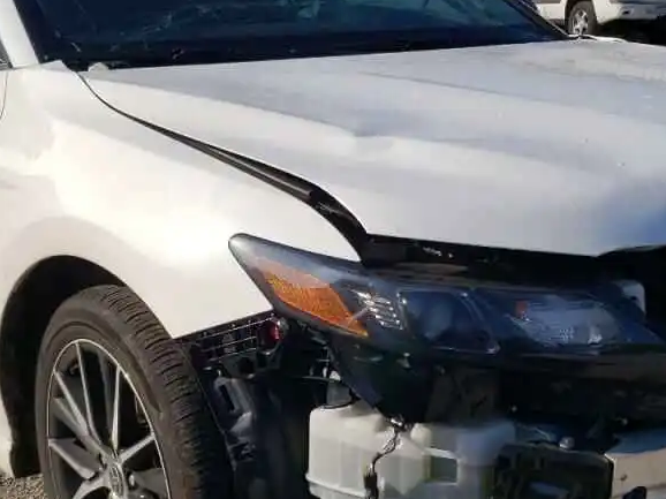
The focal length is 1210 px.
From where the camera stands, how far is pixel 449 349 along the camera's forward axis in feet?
6.27

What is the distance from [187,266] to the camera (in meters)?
2.21

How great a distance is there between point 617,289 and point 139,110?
105cm

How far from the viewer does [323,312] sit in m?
1.99

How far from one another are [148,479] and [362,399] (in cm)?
63

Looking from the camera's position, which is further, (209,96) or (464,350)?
(209,96)

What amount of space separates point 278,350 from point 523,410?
0.43m

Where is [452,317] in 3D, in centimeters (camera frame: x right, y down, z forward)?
(19, 11, 193)

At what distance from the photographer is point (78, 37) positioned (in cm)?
284

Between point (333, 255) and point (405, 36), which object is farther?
point (405, 36)

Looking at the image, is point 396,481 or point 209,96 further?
point 209,96

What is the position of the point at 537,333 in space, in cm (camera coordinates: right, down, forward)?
(33, 14, 196)

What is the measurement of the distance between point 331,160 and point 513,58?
105cm

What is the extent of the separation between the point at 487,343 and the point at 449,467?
0.68 feet

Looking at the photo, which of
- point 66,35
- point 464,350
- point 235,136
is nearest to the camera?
point 464,350

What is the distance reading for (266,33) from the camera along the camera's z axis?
308 cm

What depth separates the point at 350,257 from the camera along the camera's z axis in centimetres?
202

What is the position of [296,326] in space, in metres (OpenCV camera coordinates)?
(-0.06, 0.13, 2.05)

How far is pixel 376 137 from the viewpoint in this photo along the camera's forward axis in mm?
2221

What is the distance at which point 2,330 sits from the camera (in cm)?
277

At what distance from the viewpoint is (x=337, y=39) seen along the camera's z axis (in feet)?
10.3

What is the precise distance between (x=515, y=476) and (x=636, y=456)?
20cm

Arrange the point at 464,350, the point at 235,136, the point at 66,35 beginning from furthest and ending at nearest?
the point at 66,35
the point at 235,136
the point at 464,350
